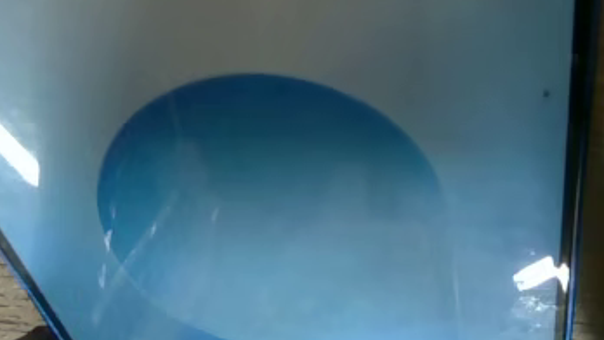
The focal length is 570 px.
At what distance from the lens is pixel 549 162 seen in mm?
71

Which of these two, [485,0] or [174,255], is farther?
[174,255]

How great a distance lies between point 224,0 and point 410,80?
2.3cm

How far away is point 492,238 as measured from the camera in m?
0.077

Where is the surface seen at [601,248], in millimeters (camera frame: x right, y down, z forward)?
(44, 12, 79)

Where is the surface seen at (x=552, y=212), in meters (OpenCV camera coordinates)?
(0.035, 0.006, 0.075)

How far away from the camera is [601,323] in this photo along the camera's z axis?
0.290ft

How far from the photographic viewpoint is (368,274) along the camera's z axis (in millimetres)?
81

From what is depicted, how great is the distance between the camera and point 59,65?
0.070 metres

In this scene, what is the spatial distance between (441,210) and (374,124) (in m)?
0.016

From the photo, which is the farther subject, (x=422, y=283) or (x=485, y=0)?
(x=422, y=283)

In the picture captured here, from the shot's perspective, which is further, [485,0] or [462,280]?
[462,280]

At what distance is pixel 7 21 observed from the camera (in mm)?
68

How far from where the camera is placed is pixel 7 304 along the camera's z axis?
0.098 metres

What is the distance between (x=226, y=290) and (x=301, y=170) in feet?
0.077

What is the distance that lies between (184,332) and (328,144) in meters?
0.040

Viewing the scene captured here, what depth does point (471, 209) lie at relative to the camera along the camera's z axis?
75 millimetres

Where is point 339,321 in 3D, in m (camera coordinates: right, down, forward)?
(0.006, 0.023, 0.086)

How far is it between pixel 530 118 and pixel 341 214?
0.028m

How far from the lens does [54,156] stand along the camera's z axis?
0.253ft
